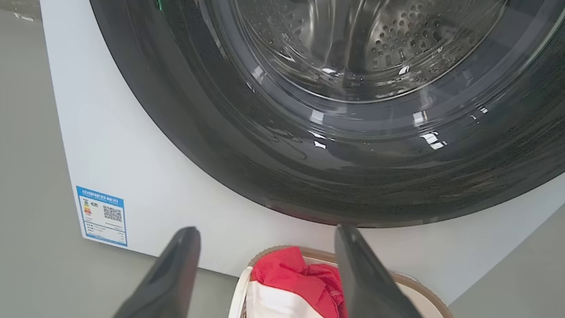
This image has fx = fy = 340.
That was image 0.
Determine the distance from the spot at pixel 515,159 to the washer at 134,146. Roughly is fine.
42cm
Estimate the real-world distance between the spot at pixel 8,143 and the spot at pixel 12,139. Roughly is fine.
1cm
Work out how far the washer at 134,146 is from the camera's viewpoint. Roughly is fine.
41cm
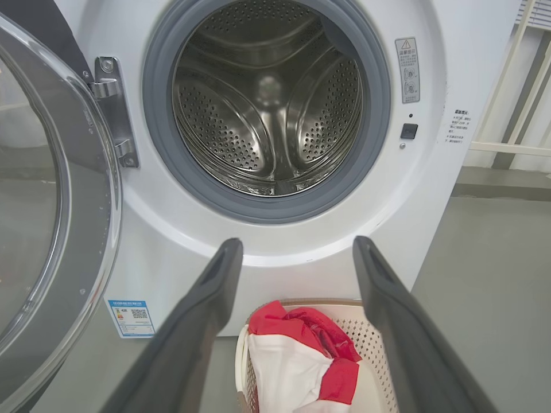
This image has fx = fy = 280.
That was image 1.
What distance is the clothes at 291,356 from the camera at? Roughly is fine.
44cm
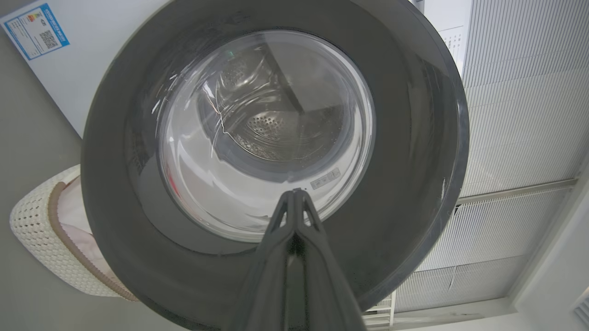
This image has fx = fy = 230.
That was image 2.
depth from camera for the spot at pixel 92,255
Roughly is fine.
40cm
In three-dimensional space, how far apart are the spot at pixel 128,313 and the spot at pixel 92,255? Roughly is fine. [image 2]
27cm
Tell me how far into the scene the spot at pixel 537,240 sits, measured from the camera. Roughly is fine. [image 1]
107cm
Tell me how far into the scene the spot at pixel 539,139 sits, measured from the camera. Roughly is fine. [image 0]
33cm
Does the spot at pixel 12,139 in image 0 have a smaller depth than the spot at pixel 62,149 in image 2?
No
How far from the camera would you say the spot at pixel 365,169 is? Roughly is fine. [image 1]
44cm
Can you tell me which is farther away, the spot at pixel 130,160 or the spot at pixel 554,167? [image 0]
The spot at pixel 130,160
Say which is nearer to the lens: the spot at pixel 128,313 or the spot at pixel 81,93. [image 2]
The spot at pixel 81,93
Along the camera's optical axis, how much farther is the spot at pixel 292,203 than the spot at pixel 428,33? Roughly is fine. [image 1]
13cm
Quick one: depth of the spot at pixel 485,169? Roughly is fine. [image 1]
136cm
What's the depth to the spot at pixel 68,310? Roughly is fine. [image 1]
26cm
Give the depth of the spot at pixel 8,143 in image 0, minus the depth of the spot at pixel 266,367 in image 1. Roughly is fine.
14cm
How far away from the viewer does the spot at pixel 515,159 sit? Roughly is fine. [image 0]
34cm
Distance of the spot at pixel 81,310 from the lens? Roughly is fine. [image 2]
44cm
